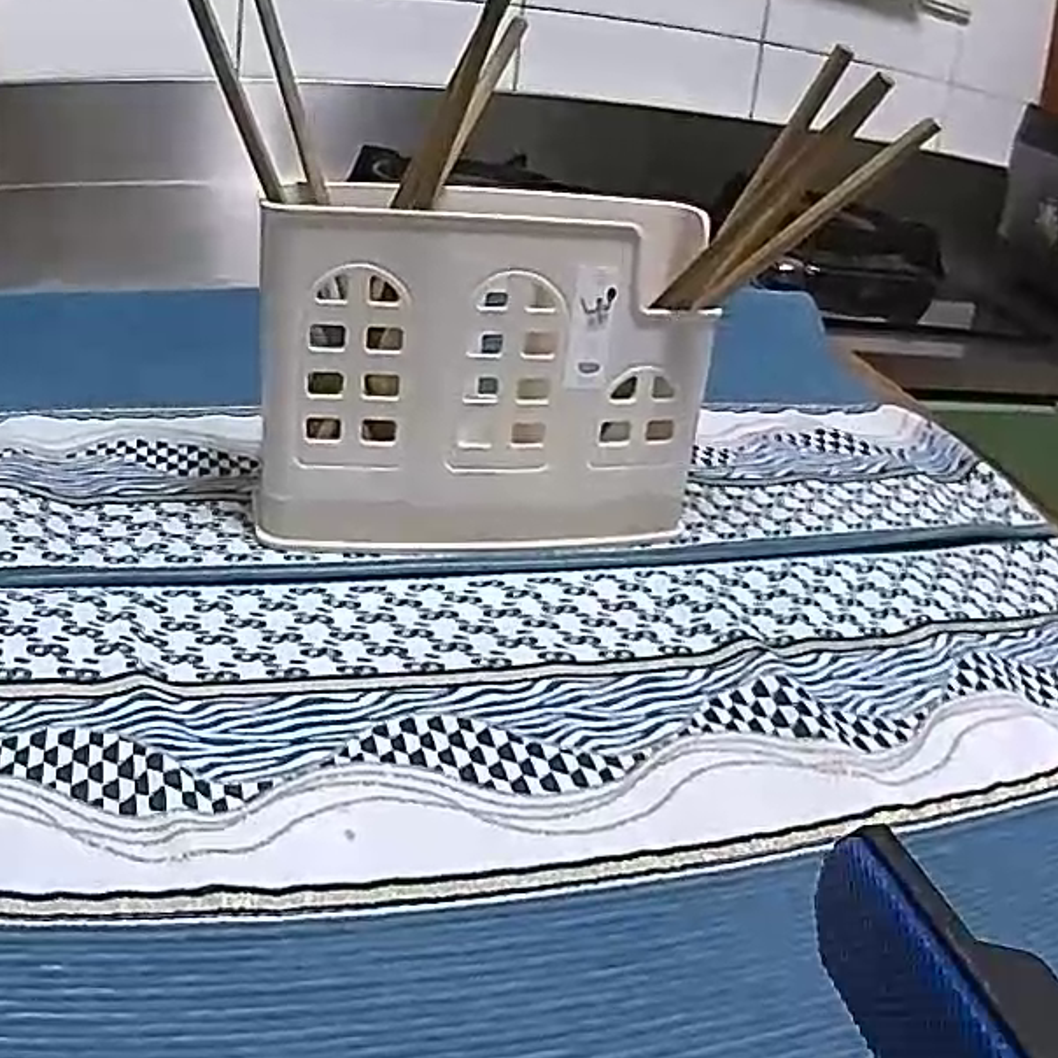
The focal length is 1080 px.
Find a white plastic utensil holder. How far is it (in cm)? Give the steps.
Position in the image: (473, 372)
Edges: (264, 364), (707, 372)
Size in pixels = sqrt((707 - 264)^2 + (372 - 364)^2) = 443 px
Actual size: about 18.7 cm
Distance = focal length * actual size / size in pixels = 1080 * 18.7 / 443 = 45.6 cm
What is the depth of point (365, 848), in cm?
31.7
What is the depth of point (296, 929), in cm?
28.8
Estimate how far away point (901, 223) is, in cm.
107.9
